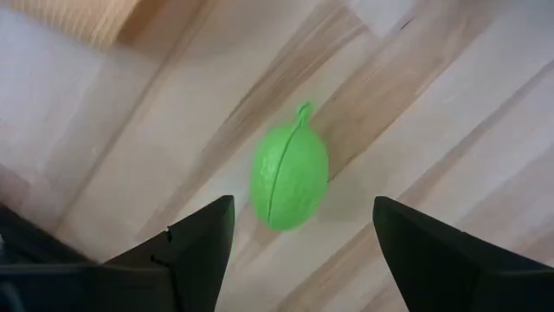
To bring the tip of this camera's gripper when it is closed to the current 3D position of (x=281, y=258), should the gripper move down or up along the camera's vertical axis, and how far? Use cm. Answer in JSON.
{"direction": "down", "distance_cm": 7.4}

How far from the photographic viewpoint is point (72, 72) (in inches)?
7.87

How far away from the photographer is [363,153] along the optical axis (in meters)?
0.213

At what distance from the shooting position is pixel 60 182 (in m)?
0.229

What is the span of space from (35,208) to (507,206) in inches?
15.52

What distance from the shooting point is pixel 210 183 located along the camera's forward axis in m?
0.225

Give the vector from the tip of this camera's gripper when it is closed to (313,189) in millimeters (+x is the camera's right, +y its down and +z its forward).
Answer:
(12, 4, 74)

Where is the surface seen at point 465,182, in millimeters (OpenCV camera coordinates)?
(146, 23, 218)

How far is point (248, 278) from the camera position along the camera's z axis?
0.256m

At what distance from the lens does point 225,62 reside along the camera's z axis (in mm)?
195

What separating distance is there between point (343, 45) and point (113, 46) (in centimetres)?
15.8

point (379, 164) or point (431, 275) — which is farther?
point (379, 164)

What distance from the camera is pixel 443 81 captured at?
0.194 meters

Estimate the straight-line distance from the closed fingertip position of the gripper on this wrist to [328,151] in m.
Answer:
0.109

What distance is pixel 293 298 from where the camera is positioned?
0.262m

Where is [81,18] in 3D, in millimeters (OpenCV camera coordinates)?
(-113, -77, 159)

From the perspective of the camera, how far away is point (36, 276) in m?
0.035

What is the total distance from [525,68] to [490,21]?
0.042 m

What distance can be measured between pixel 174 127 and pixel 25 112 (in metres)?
0.114

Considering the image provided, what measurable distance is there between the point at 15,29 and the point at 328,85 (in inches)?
8.64

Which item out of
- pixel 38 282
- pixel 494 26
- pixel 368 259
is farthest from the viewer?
pixel 368 259

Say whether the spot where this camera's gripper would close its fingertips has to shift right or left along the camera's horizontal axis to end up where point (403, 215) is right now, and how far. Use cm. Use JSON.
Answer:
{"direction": "right", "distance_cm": 2.8}

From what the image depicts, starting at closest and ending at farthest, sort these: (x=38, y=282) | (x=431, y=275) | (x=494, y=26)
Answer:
(x=38, y=282) → (x=431, y=275) → (x=494, y=26)

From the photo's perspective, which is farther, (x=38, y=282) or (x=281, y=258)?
(x=281, y=258)

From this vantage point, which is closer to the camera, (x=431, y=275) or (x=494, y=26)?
(x=431, y=275)

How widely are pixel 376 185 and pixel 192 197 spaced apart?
0.487 ft

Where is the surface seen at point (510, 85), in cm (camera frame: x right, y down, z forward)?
(16.1, -4.7, 19.3)
